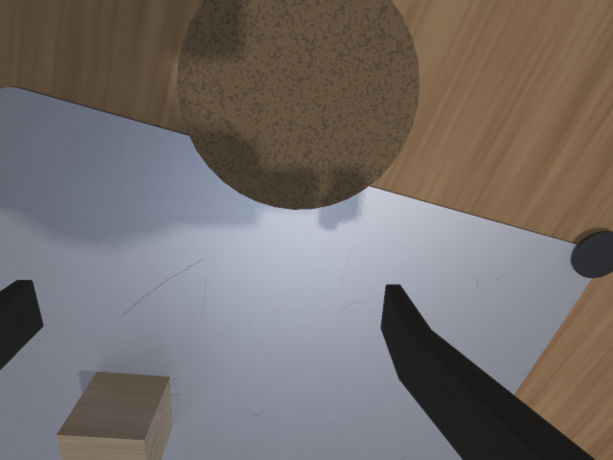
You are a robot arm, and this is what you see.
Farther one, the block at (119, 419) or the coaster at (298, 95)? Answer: The block.
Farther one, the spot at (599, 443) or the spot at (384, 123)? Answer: The spot at (599, 443).
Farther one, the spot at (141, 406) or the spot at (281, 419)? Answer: The spot at (281, 419).
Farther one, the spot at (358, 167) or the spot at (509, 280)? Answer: The spot at (509, 280).
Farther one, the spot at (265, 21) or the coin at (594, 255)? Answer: The coin at (594, 255).
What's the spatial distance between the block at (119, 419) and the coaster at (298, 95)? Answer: Roughly 16.0 centimeters.
